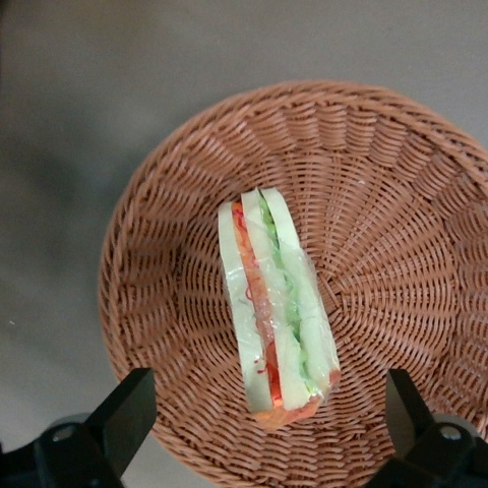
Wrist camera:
Query: Give the end-effector-frame move to the reddish-brown wicker basket @ (432, 264), all three parts. Give it in m.
Result: Go 0.107 m to the right, 0.020 m up and 0.128 m forward.
Query: Is the sandwich @ (275, 316) less than 0.068 m from where the fingers end? Yes or no?
Result: Yes
